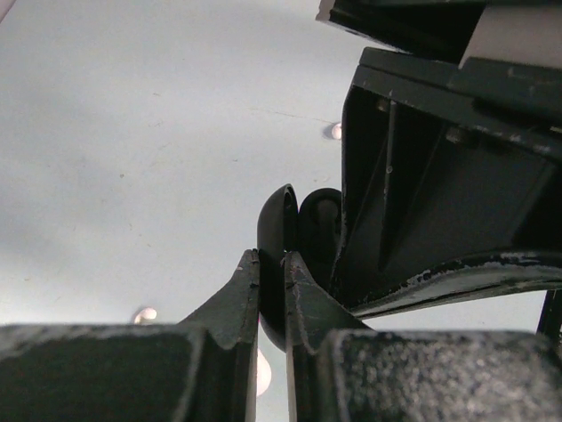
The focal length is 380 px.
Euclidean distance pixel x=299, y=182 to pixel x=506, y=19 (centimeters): 35
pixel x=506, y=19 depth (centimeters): 6
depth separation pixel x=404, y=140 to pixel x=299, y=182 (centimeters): 32
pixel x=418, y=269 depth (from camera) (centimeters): 10
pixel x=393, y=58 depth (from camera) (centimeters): 9
